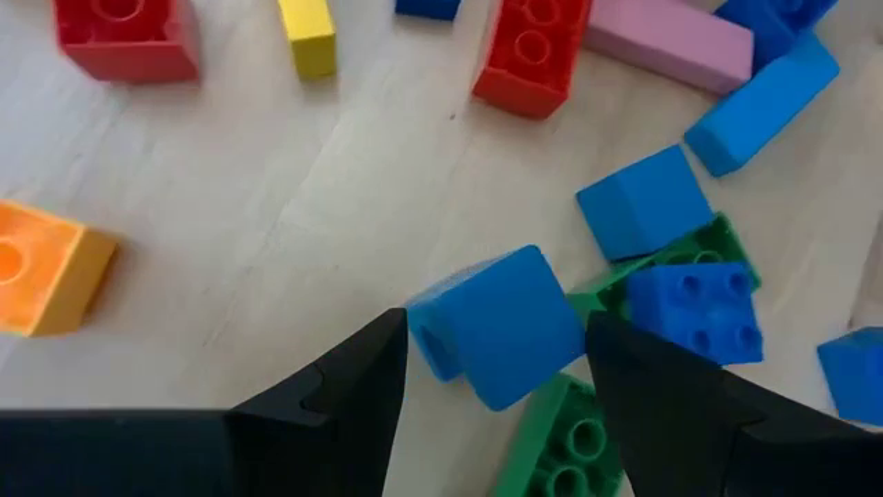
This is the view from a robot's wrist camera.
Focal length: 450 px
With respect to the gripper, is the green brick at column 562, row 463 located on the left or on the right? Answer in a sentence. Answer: The lateral correction needed for the green brick at column 562, row 463 is to the right.
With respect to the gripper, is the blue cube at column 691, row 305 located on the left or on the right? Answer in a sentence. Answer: The lateral correction needed for the blue cube at column 691, row 305 is to the right.
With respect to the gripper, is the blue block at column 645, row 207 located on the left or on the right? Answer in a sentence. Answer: The lateral correction needed for the blue block at column 645, row 207 is to the right.
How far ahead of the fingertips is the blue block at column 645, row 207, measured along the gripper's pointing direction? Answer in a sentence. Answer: The remaining forward travel before the fingers are even with the blue block at column 645, row 207 is 0.051 metres.
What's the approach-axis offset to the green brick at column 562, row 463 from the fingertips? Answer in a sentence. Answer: Projected onto the approach axis, the distance from the fingertips to the green brick at column 562, row 463 comes to 0.017 metres.
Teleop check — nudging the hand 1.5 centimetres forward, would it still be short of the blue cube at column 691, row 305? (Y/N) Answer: Y
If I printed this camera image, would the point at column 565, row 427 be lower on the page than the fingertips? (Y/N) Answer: Y.
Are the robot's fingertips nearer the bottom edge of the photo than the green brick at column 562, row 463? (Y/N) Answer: N.
